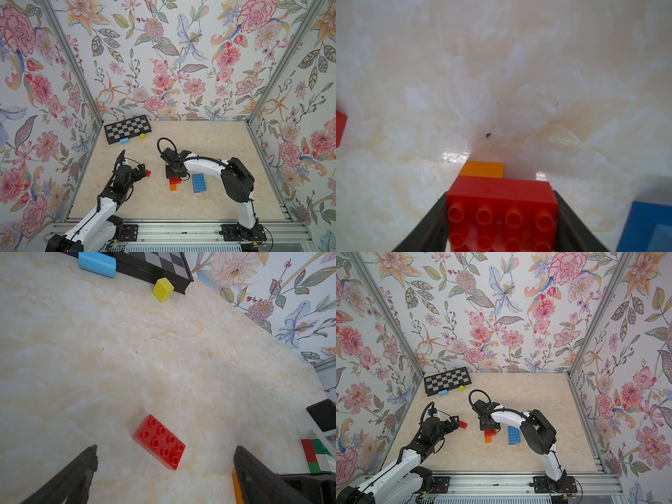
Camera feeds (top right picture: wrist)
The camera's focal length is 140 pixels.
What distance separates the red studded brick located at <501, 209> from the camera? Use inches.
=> 3.0 in or so.
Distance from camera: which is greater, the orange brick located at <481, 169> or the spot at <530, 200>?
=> That's the orange brick located at <481, 169>.
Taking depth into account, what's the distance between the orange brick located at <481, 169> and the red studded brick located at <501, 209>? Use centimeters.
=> Roughly 3.8 cm in a straight line.
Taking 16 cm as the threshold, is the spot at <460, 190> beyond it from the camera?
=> No.
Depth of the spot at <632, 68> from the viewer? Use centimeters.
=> I'd estimate 9.4 cm.
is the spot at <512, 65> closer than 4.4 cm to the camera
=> No.
